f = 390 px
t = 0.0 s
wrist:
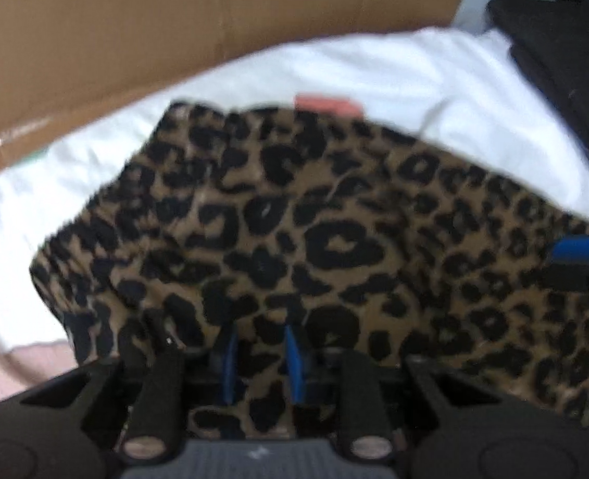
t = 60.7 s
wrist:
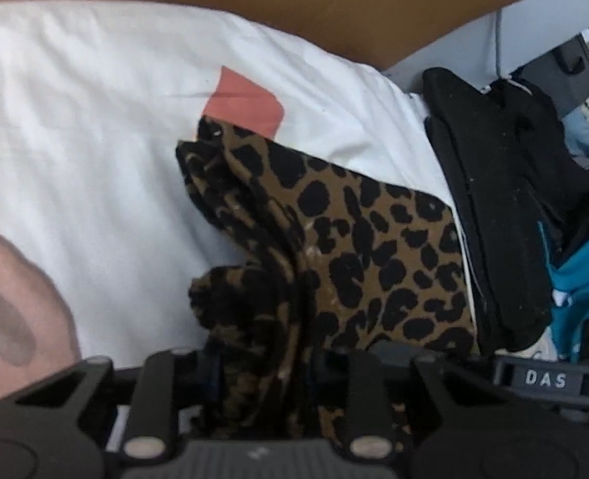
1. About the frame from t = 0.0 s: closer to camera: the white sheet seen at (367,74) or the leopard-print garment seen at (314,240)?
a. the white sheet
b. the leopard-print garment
b
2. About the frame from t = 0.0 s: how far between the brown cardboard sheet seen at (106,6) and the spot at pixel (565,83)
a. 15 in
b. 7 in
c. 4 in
a
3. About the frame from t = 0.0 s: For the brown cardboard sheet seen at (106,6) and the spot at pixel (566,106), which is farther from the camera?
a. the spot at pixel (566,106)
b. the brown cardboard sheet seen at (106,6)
a
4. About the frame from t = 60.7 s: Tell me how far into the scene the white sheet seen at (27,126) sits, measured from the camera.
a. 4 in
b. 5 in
b
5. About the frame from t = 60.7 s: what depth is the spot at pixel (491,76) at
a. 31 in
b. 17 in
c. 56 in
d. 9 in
b
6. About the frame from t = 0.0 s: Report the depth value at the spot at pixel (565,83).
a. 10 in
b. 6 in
a
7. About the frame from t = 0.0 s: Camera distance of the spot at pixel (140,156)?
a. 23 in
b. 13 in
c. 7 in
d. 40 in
c
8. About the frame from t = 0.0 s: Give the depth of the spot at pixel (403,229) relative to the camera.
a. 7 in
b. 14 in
a
